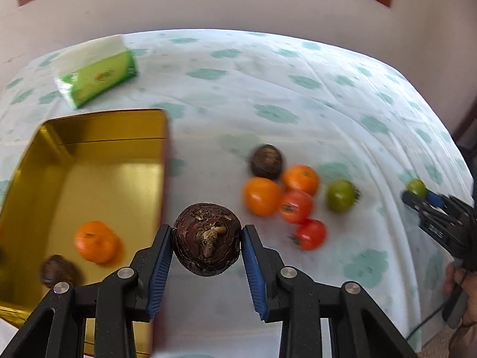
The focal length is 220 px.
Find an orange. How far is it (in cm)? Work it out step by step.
Position in the image: (262, 193)
Opposite edges: (255, 214), (266, 178)
Span in the image = sqrt((266 - 255)**2 + (214 - 178)**2) = 38 px
Real span ~ 3.5 cm
Depth = focal length * real span / span in the image = 220 * 3.5 / 38 = 20.3 cm
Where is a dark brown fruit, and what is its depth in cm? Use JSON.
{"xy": [208, 230], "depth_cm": 10.6}
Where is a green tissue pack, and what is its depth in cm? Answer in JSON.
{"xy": [92, 67], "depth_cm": 29.2}
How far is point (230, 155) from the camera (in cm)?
25.9
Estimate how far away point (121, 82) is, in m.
0.351
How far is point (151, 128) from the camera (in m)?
0.253
